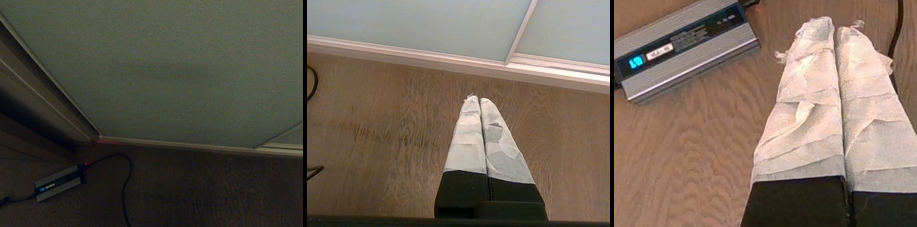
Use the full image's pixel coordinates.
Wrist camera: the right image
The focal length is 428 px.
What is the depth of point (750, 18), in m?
0.74
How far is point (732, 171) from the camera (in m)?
0.67
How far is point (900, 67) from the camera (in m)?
0.70
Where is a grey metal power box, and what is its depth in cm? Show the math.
Pixel: (684, 43)
Edge pixels: (615, 77), (746, 15)
Apparent size = √((746 - 615)² + (77 - 15)²) = 145 px
True size ≈ 22.8 cm
Depth = focal length · true size / apparent size = 428 · 22.8 / 145 = 67.3 cm
